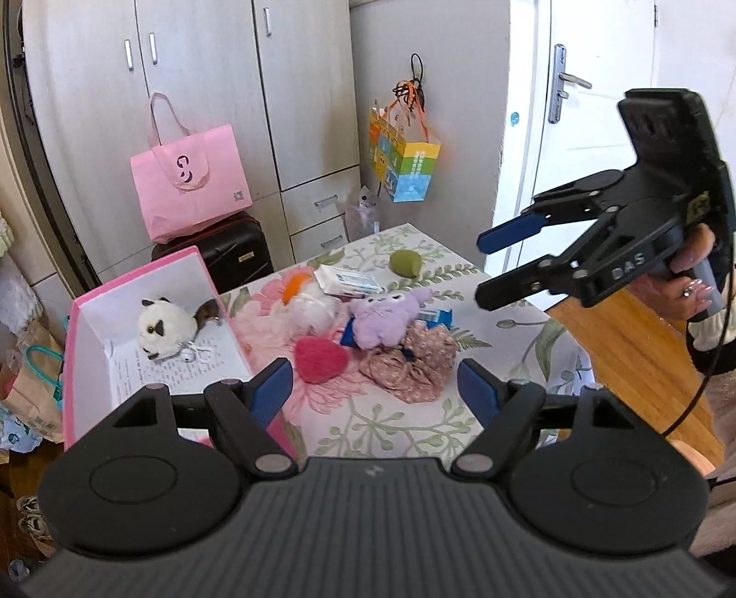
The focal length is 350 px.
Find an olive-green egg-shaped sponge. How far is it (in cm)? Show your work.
Position in the image: (405, 263)
Edge pixels: (389, 259), (421, 267)
Size in the image = √((421 - 389)² + (267 - 259)²) = 33 px
Actual size ≈ 5.1 cm
Distance = focal length · actual size / size in the image = 350 · 5.1 / 33 = 54.1 cm
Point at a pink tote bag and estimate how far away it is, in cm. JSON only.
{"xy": [189, 184], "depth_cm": 82.4}
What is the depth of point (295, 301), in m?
0.427
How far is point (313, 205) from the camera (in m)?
1.279
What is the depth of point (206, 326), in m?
0.449
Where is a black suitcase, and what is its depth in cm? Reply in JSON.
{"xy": [226, 251], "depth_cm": 88.6}
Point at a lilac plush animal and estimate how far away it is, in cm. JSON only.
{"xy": [384, 318], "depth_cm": 36.6}
